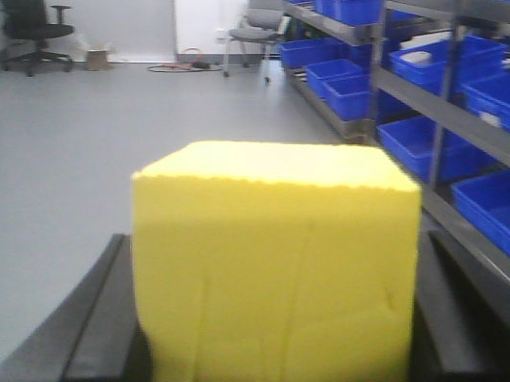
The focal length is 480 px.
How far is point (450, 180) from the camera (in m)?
2.043
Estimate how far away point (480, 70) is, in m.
1.961
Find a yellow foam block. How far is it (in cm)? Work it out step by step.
Position in the image: (276, 248)
Endpoints: (133, 261), (417, 261)
Size in the image = 417 - 133 = 284 px
True size ≈ 4.6 cm
Depth = focal length × true size / size in the image = 480 × 4.6 / 284 = 7.8 cm
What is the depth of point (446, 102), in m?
1.867
